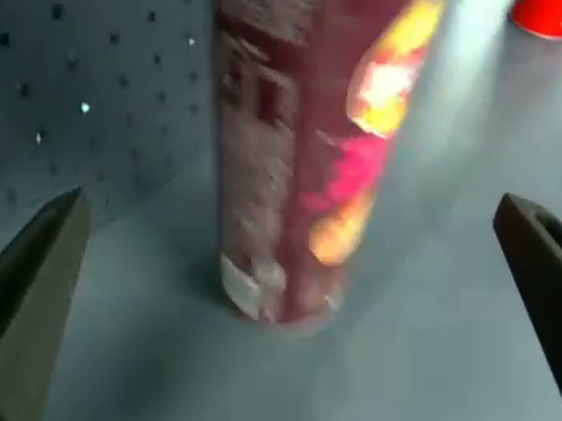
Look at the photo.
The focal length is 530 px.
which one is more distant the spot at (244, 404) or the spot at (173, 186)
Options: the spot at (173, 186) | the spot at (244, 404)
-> the spot at (173, 186)
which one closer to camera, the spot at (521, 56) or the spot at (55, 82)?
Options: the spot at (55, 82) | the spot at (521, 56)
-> the spot at (55, 82)
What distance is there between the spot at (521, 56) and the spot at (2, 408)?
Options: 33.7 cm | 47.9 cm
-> 47.9 cm
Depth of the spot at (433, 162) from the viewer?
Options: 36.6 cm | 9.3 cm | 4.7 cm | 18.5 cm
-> 36.6 cm
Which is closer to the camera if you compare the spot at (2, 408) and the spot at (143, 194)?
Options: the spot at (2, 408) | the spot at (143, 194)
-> the spot at (2, 408)
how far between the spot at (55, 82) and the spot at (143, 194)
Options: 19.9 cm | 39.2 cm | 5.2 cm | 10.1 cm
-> 10.1 cm
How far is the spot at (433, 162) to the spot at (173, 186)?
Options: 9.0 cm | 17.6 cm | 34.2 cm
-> 17.6 cm
